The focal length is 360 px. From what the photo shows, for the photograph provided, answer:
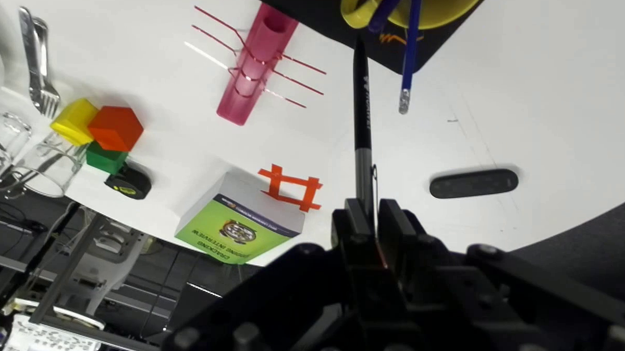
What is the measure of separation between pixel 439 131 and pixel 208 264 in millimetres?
2778

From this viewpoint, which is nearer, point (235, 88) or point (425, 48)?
point (425, 48)

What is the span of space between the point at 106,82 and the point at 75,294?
1.811 meters

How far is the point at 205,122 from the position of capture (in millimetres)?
537

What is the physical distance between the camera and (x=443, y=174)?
1.764ft

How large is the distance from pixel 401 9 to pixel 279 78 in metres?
0.213

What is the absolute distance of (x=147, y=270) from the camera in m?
3.311

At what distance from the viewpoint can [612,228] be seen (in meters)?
1.651

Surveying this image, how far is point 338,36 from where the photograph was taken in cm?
39.0

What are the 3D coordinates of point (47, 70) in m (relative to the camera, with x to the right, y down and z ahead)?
(-0.384, -0.153, 0.508)

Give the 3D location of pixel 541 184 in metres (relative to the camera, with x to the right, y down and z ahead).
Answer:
(0.326, 0.012, 0.519)

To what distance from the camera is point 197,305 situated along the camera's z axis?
2.200m

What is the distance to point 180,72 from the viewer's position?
0.471m

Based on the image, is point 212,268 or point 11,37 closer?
point 11,37

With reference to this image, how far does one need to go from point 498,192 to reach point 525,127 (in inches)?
4.75

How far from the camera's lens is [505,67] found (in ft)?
1.281

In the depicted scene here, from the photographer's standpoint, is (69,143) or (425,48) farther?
(69,143)

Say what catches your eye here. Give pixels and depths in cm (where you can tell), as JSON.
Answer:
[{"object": "yellow handle", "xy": [358, 15], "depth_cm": 28.3}, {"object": "pen", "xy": [362, 107]}]
